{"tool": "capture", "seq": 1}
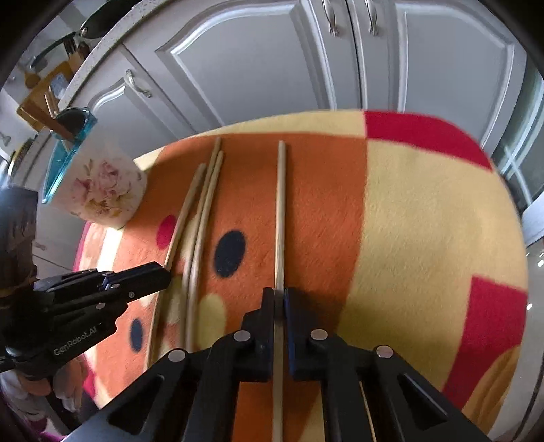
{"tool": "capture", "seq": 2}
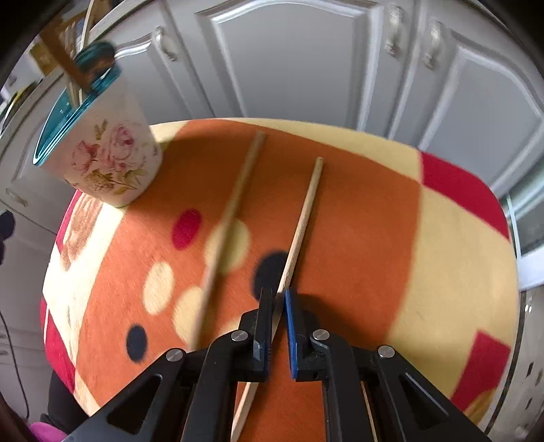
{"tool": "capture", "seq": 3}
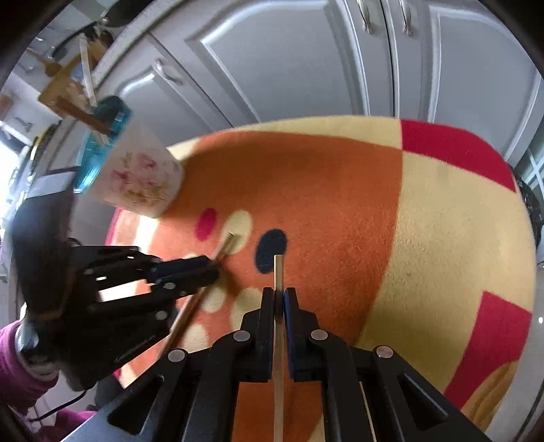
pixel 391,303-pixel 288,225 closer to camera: pixel 391,303
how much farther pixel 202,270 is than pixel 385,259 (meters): 0.037
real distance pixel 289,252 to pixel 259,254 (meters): 0.026
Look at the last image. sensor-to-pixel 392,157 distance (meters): 0.145
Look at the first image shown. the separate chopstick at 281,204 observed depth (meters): 0.148
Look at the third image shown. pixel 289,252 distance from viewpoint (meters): 0.159
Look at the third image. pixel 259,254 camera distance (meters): 0.169
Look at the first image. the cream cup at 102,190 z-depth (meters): 0.165
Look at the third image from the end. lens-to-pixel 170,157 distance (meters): 0.230
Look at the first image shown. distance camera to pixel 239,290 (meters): 0.138
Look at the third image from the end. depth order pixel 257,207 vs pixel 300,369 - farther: pixel 257,207
